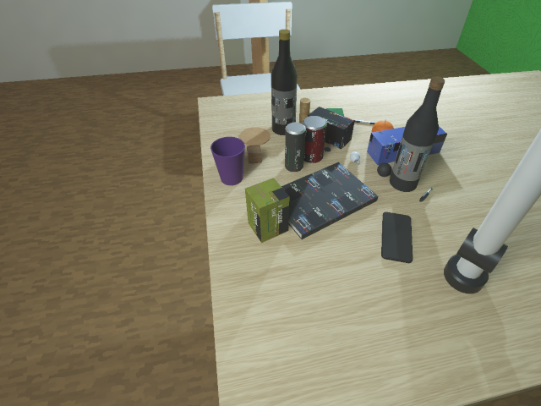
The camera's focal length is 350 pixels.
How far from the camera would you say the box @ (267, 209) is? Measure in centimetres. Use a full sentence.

The distance between the lens and the box @ (267, 209) is 74.7 centimetres.

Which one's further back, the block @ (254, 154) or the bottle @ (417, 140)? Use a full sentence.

From the camera's viewpoint, the farther of the block @ (254, 154) and the bottle @ (417, 140) is the block.

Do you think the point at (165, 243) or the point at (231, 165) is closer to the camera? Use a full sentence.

Comparing the point at (165, 243) with the point at (231, 165), the nearer to the camera is the point at (231, 165).

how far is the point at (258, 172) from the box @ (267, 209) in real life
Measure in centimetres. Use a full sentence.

In the real scene, the box @ (267, 209) and the point at (258, 172) are separated by 26.2 centimetres, point to point.

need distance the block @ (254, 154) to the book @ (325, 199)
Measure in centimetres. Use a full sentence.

The 3D distance between the block @ (254, 154) and the book @ (325, 199) comes to 24.7 centimetres.

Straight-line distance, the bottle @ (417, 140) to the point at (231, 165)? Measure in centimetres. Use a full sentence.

The bottle @ (417, 140) and the point at (231, 165) are 45.6 centimetres apart.

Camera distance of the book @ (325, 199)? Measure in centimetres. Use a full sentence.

The depth of the book @ (325, 199) is 88.8 centimetres.

